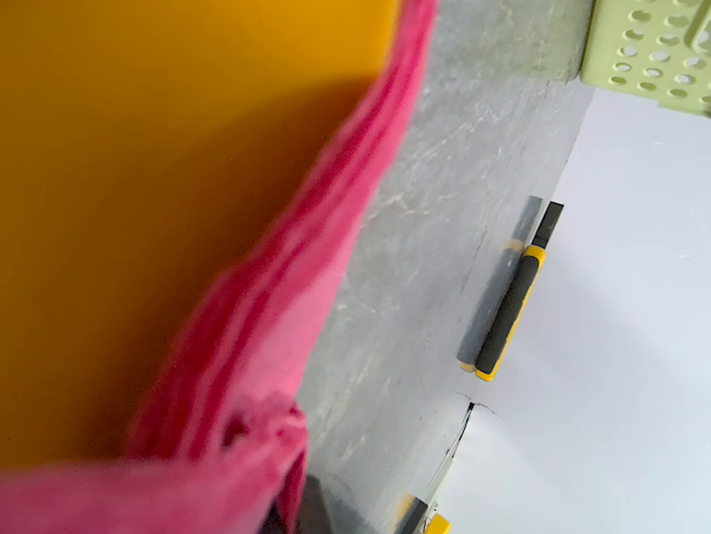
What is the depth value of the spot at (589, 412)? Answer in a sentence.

Relative to the camera, the spot at (589, 412) sits at a depth of 0.605 meters.

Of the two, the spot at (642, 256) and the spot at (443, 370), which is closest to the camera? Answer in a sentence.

The nearer to the camera, of the spot at (642, 256) and the spot at (443, 370), is the spot at (443, 370).

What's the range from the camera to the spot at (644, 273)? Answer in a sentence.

Along the camera's viewing axis, the spot at (644, 273) is 0.563 meters out.

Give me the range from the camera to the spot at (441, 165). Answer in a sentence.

The photo places the spot at (441, 165) at a depth of 0.126 meters.

